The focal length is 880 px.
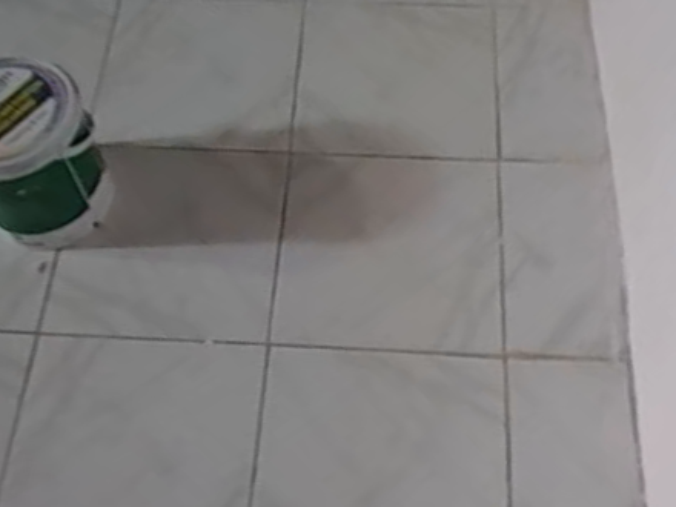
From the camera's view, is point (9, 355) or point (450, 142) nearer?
point (9, 355)

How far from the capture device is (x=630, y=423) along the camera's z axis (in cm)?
103.5

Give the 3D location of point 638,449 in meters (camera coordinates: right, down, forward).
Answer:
(0.351, 0.229, 1.020)

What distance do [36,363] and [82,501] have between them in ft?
0.617

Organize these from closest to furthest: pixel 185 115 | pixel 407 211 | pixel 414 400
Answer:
pixel 414 400, pixel 407 211, pixel 185 115

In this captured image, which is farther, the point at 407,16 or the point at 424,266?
the point at 407,16

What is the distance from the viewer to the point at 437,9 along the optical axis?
128.3 cm

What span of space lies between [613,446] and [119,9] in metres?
0.931

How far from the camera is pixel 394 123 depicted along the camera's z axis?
125.6cm

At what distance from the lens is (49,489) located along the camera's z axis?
100.6cm

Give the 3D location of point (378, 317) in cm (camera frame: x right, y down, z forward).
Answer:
(5.1, 7.9, 109.1)

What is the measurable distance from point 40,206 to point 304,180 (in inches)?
13.80

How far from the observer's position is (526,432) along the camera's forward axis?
1.040 meters

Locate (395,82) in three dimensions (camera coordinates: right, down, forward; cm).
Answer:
(8.3, -24.7, 126.2)

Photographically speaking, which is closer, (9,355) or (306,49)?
(9,355)

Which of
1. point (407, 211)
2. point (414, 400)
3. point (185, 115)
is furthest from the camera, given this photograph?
point (185, 115)

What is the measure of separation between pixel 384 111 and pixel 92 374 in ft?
1.772

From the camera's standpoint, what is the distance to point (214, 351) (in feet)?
3.576

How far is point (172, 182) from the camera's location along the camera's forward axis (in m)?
1.176

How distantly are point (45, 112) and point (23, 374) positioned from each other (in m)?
0.322

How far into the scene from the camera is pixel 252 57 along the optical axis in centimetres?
128.6

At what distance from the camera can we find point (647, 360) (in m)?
1.068

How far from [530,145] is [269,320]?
470 mm
